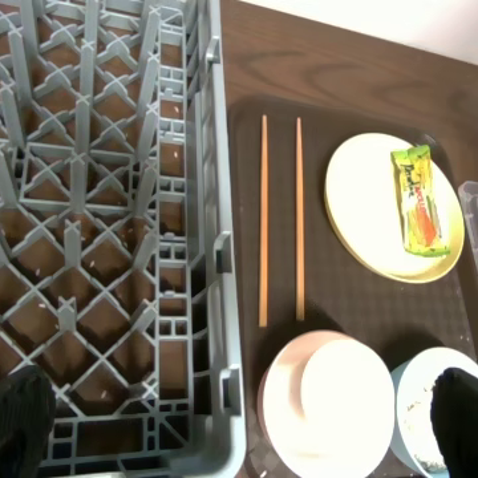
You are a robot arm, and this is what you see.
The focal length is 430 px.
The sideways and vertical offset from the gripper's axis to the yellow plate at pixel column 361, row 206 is 14.1 centimeters to the right and 11.0 centimeters down.
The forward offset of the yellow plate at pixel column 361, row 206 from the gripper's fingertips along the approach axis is 38.6 centimeters.
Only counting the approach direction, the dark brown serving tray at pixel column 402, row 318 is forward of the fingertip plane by 30.4 centimeters.
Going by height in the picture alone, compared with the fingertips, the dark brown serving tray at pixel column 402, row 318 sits higher.
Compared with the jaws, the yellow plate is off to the right.
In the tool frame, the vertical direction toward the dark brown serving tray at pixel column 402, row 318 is down.
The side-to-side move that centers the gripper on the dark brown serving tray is 17.7 centimeters to the right.
